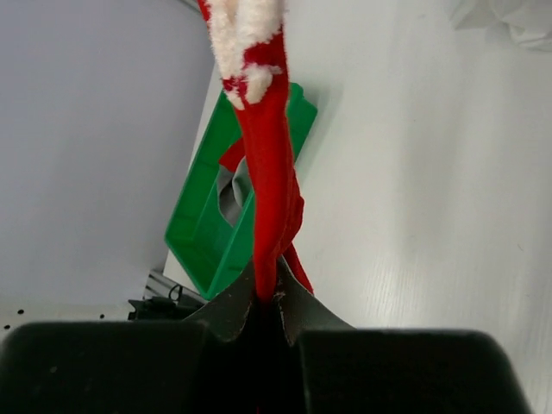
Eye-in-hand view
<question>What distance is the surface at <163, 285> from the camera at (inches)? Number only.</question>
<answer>32.0</answer>
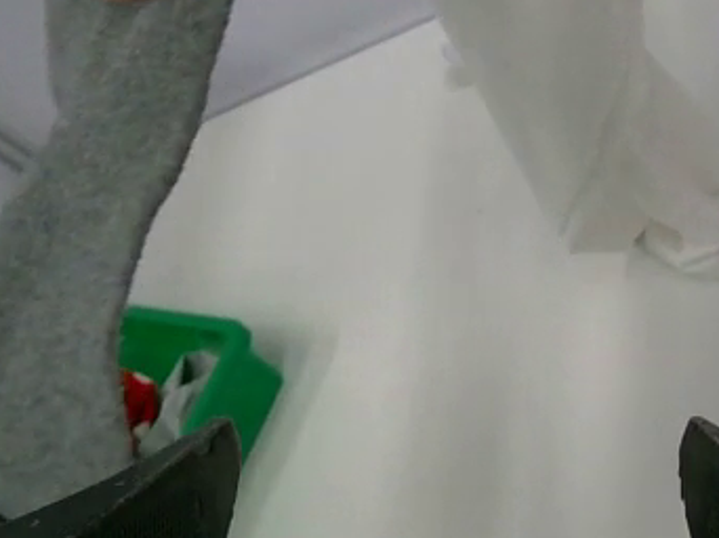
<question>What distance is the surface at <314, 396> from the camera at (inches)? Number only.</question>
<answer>23.1</answer>
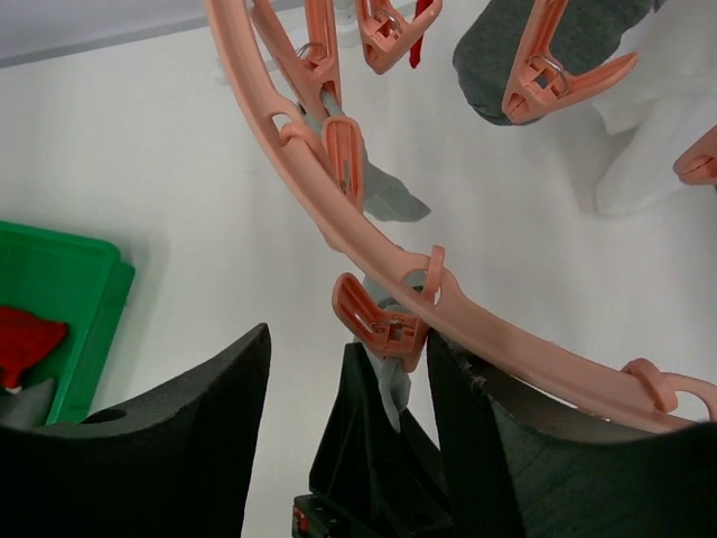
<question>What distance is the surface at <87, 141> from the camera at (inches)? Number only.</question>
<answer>23.8</answer>
